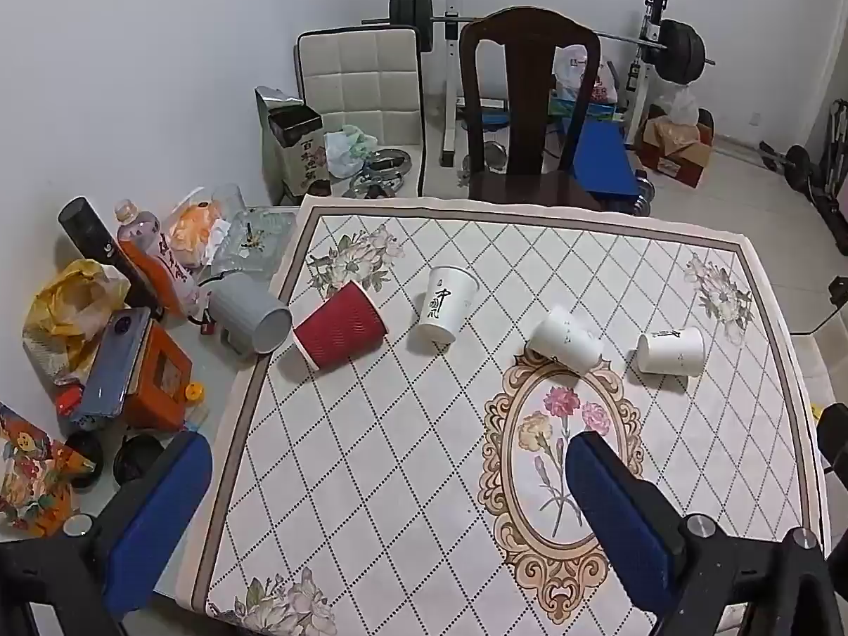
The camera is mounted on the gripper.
The patterned cloth at (x=383, y=464) is the target; the vertical direction the red cup needs to travel in the image is down.
The side of the image the grey mug must move toward to reach the patterned cloth at (x=383, y=464) is the right.
the on-screen vertical direction for getting the grey mug to the patterned cloth at (x=383, y=464) is down
